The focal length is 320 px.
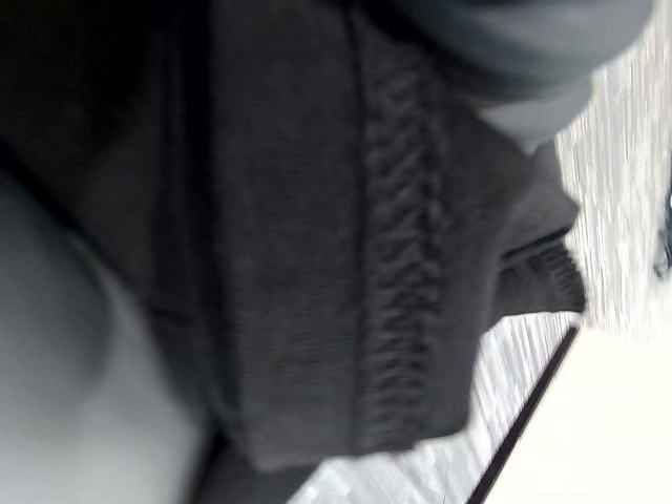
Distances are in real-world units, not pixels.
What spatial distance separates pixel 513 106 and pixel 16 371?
129 millimetres

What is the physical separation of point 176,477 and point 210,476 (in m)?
0.011

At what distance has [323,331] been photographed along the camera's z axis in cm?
7.6

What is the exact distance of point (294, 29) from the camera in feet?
0.199

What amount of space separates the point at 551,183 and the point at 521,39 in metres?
0.045

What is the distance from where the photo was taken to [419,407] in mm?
78

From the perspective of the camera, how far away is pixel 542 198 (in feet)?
0.300

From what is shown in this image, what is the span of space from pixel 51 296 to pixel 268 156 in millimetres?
62

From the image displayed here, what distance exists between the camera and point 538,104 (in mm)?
77

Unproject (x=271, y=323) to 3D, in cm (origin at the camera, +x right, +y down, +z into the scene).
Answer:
(-1.7, 1.5, 7.5)

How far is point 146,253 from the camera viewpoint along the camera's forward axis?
0.251 ft

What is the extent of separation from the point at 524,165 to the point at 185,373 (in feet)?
0.333

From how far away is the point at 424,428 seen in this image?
78mm

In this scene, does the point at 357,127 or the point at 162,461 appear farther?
the point at 162,461

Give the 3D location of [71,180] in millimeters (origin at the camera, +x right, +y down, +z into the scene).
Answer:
(-66, -20, 77)

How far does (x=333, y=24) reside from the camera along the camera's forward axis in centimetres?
6.1

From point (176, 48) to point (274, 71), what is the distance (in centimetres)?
2.0

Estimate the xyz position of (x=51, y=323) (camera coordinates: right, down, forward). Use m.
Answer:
(-0.069, 0.015, 0.074)

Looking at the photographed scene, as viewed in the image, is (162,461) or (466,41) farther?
(162,461)

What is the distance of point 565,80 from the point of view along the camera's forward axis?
0.071 metres
